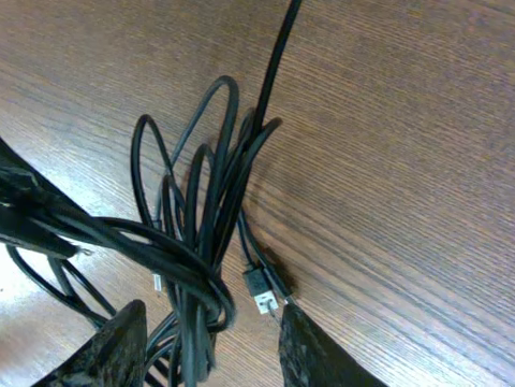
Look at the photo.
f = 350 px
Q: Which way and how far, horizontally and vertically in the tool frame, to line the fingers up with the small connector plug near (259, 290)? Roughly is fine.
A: Right: 1 in, down: 3 in.
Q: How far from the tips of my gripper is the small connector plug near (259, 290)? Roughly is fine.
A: 5 in.
